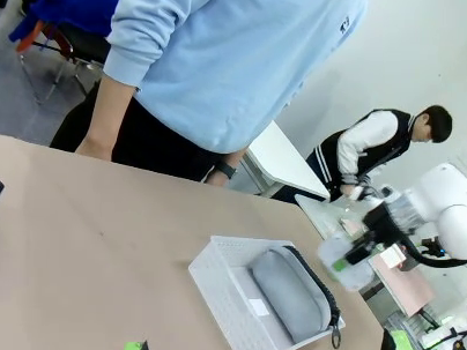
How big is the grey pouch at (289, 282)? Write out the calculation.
True span ≈ 18.7 cm
Endpoints: (268, 249), (321, 332)
Span in pixels = √((321 - 268)² + (332 - 249)²) = 98 px
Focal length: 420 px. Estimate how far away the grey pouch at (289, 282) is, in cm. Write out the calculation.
Depth = focal length · true span / span in pixels = 420 · 18.7 / 98 = 80.1 cm
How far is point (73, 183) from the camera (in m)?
0.602
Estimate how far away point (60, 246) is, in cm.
50.3
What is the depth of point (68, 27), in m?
1.931
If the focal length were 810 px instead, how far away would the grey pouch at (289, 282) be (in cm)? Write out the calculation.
Depth = focal length · true span / span in pixels = 810 · 18.7 / 98 = 154.6 cm
